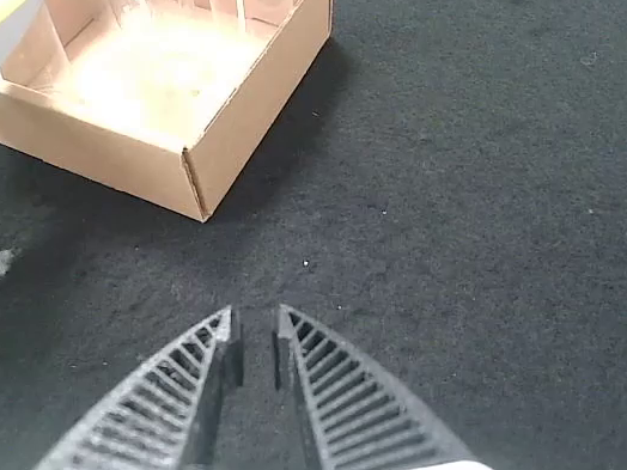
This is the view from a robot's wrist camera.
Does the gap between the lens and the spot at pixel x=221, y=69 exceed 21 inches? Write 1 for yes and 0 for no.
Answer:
0
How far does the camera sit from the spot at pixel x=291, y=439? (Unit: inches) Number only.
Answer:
8.7
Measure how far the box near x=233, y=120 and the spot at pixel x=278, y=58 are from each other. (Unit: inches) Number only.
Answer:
2.1
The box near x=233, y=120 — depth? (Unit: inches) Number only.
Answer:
10.8
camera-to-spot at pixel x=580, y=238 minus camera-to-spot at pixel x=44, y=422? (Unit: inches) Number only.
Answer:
1.7
